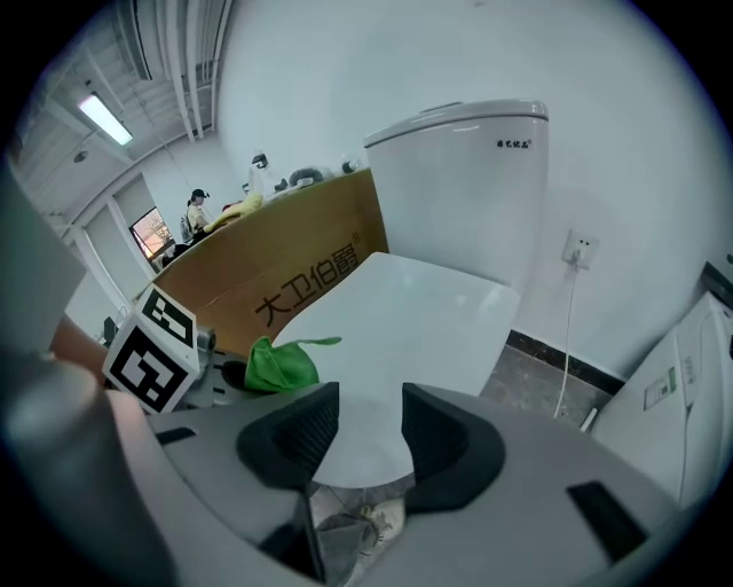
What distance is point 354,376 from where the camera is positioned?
254 mm

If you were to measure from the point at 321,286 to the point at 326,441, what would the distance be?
46.5 centimetres

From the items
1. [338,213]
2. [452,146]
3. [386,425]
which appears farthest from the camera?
[338,213]

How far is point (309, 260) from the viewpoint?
0.471 meters

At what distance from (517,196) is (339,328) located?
1.257 ft

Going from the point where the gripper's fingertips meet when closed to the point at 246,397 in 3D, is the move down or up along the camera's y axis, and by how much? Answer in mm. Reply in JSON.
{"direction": "down", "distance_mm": 49}

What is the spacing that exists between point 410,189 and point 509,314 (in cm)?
30.7

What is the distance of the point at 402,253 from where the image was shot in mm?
468

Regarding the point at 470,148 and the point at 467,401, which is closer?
the point at 467,401

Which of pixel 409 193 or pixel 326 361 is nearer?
pixel 326 361

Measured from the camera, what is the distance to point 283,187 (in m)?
0.561

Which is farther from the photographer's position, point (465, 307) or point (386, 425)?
point (465, 307)

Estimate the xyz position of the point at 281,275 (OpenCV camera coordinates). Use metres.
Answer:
(-0.231, -0.053, 0.430)

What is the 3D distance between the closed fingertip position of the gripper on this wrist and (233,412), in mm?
73

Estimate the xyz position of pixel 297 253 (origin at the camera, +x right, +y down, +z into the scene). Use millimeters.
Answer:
(-191, -113, 439)

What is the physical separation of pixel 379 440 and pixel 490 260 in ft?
1.161

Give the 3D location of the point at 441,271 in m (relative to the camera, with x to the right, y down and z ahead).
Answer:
(0.151, -0.051, 0.338)

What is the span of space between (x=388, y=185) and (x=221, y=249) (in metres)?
0.410

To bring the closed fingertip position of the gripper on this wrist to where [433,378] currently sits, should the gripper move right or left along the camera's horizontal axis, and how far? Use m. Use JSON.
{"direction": "right", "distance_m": 0.096}

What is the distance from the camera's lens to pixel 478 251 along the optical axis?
301 millimetres

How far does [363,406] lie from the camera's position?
218 millimetres

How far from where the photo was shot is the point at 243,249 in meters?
0.345

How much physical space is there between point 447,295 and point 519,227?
17.1cm

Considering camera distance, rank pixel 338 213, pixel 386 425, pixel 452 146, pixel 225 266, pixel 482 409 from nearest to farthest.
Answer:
pixel 482 409
pixel 386 425
pixel 452 146
pixel 225 266
pixel 338 213

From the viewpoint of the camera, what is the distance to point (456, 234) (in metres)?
0.317

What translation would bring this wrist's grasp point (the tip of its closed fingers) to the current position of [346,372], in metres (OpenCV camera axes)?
(-0.028, 0.070, 0.157)

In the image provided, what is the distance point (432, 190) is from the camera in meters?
0.298
